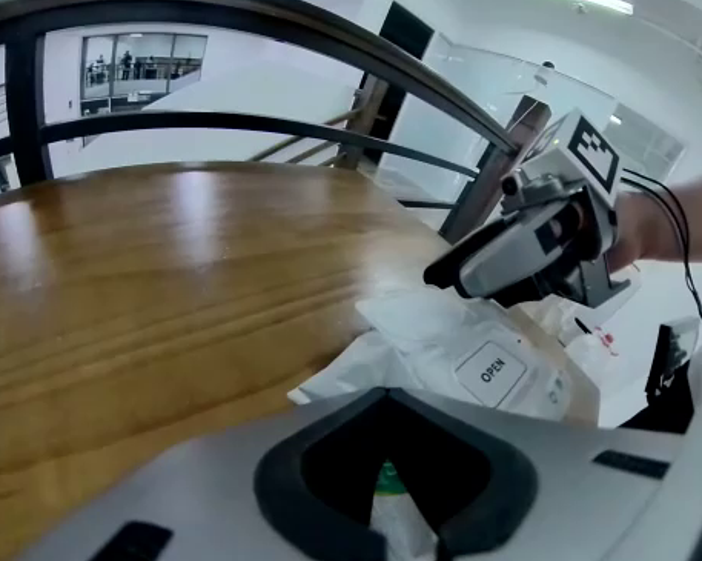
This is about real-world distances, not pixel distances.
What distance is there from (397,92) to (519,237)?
422.9cm

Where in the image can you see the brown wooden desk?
(112, 298)

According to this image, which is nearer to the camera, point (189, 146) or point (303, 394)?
point (303, 394)

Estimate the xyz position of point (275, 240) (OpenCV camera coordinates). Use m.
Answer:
(-0.076, -0.040, 0.230)

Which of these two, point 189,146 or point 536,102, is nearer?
point 536,102

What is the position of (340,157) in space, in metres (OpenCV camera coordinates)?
(-0.125, -1.207, 2.127)

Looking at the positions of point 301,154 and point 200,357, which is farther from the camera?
point 301,154

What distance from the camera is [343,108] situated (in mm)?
1834

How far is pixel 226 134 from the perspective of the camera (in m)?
1.464

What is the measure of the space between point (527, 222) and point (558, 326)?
2.467 metres

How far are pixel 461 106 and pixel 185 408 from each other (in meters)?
0.881

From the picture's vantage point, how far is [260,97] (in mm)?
1417

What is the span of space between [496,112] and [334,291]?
147.47 inches

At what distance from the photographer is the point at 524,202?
0.169 metres

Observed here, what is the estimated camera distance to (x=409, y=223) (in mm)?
368

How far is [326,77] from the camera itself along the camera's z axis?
1569 mm

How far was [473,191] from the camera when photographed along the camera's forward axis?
0.995m

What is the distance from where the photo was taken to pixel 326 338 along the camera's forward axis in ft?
0.546
